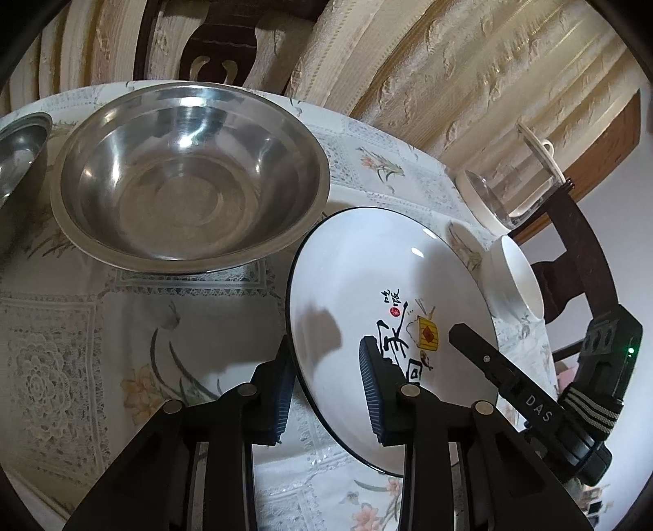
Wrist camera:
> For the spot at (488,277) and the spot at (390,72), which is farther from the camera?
The spot at (390,72).
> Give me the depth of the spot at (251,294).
Approximately 5.4 inches.
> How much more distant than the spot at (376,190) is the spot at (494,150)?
Approximately 4.8 inches.
